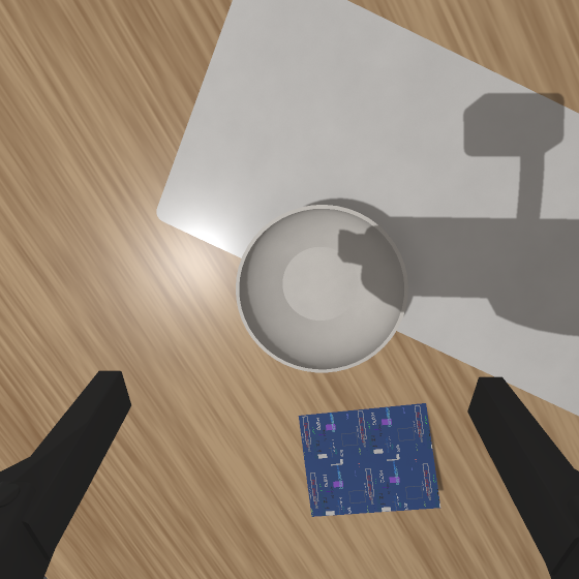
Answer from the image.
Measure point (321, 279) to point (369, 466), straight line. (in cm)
18 centimetres
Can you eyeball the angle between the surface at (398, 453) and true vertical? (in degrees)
77°
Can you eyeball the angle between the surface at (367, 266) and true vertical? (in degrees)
58°
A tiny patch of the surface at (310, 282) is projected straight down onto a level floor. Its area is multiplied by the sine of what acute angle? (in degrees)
90°
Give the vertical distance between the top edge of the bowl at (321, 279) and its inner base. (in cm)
3 centimetres
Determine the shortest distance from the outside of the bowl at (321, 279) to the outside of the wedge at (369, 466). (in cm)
7 centimetres
